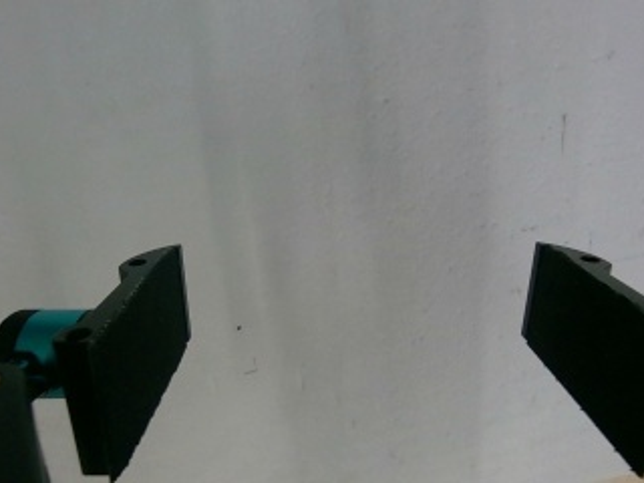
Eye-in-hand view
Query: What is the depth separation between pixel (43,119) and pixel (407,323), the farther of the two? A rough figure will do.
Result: ~39 mm.
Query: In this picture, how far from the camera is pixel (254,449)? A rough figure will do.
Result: ~189 mm.
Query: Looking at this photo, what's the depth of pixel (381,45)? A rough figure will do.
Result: ~153 mm.
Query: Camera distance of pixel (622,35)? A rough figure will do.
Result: ~164 mm.
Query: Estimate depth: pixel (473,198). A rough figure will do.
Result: ~173 mm.
